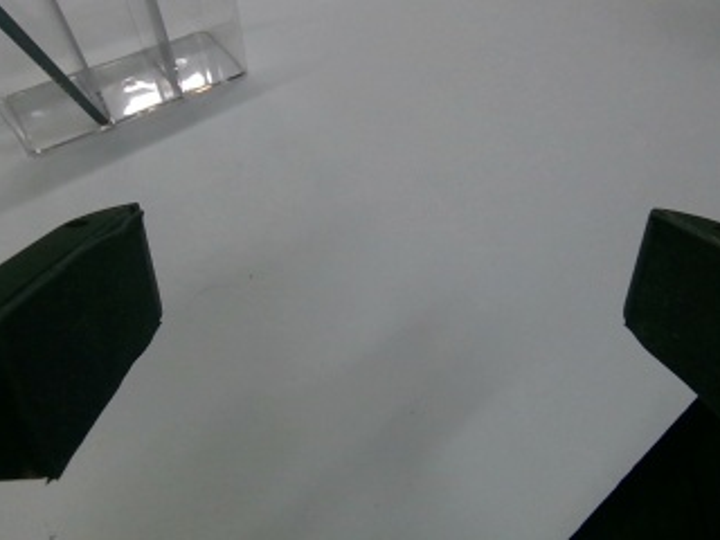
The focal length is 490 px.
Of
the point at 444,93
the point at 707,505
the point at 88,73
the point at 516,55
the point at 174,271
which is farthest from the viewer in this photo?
the point at 516,55

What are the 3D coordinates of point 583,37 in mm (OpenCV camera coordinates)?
(150, -156, 323)

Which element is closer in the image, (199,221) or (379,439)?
(379,439)

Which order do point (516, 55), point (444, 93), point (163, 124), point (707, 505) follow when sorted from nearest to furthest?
1. point (707, 505)
2. point (163, 124)
3. point (444, 93)
4. point (516, 55)

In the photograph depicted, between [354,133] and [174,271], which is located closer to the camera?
[174,271]

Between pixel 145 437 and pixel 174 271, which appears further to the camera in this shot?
pixel 174 271

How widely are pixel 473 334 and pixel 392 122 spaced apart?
13.3 centimetres

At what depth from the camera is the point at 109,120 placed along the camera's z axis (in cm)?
25.6

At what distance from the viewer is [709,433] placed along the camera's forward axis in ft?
0.583

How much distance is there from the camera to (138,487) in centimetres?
16.1

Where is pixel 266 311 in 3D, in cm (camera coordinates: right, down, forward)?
(-3.8, 1.7, 20.0)

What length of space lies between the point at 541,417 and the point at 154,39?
0.812 feet

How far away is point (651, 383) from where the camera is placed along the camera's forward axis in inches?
7.36

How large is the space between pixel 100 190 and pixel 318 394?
5.89 inches

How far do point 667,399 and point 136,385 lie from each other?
0.200 metres

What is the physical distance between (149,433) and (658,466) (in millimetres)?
179

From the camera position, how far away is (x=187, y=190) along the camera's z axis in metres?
0.237

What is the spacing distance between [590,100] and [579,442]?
0.671 ft

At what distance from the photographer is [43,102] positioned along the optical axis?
23.1cm

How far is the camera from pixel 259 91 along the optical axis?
11.10 inches

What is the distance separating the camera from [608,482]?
6.55 inches

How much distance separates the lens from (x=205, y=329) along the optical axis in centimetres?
19.4

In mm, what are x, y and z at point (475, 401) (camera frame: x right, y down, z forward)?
(43, 49, 181)
